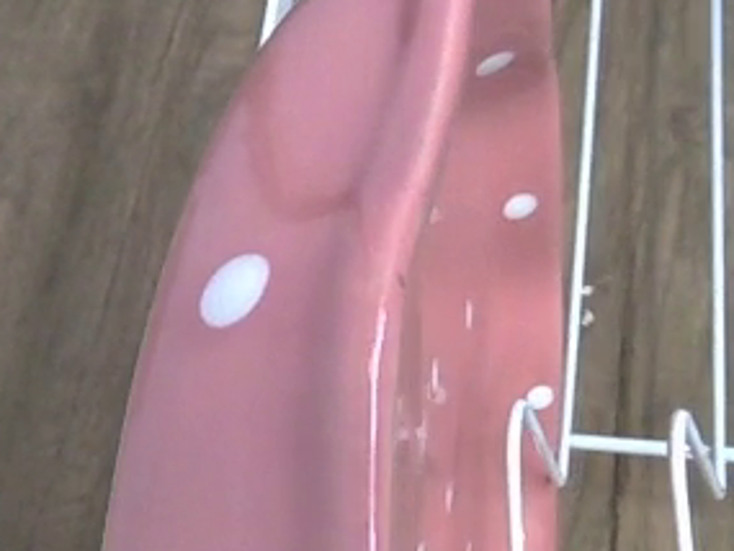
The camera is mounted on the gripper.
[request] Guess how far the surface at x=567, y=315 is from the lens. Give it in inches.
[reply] about 11.3 inches
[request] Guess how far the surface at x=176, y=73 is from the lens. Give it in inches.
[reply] about 13.5 inches
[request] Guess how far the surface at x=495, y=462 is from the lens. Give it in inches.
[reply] about 8.3 inches
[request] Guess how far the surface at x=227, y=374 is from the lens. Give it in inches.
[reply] about 3.2 inches
